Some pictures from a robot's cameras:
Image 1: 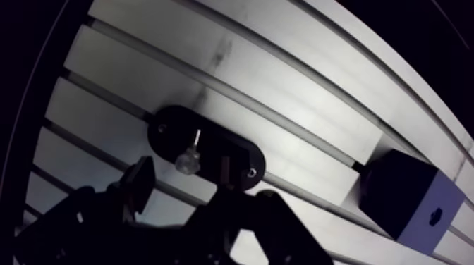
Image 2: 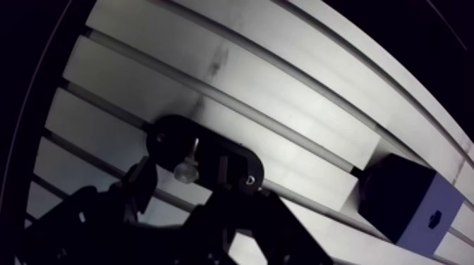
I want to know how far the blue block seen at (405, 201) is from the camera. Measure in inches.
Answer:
about 8.1in
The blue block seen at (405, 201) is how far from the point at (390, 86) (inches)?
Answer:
about 4.5in
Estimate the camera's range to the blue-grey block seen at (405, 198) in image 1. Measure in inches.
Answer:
about 8.1in
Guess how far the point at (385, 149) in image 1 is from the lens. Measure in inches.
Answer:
about 9.9in
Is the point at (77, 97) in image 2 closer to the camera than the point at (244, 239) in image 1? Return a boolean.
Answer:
true
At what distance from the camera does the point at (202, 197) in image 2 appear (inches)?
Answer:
about 9.3in
